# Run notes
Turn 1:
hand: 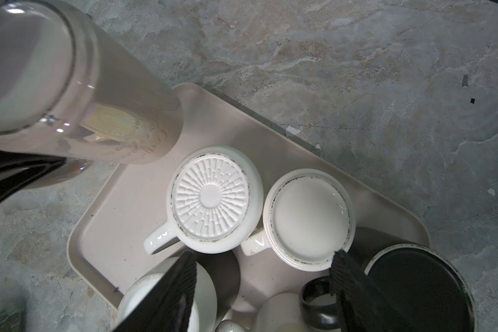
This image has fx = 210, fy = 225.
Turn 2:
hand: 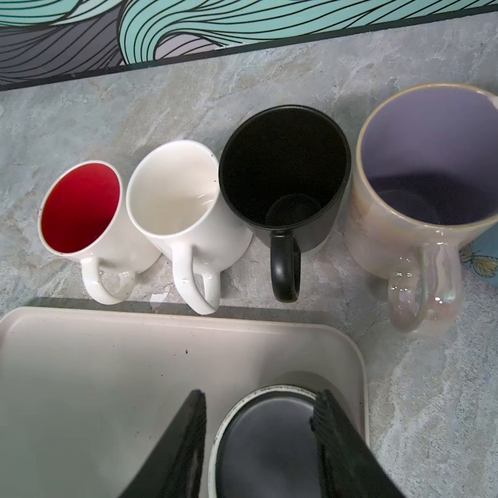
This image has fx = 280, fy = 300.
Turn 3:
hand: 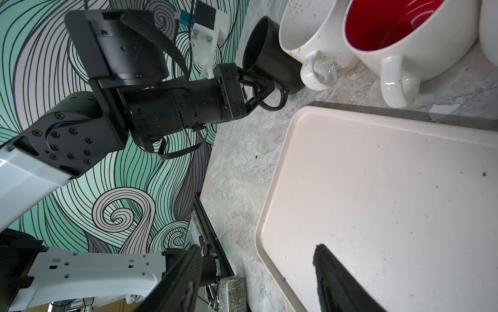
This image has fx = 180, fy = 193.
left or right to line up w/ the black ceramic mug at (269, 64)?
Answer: Right
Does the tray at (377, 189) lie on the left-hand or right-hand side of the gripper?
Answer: Right
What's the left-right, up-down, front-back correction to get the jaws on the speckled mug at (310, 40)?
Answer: Right 6.2 cm, then up 10.4 cm, then forward 16.0 cm
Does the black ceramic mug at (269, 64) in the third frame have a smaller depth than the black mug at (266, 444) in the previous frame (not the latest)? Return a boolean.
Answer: False
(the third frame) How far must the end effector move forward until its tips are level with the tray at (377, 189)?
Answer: 9.7 cm
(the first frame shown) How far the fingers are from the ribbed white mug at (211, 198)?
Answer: 10.6 cm
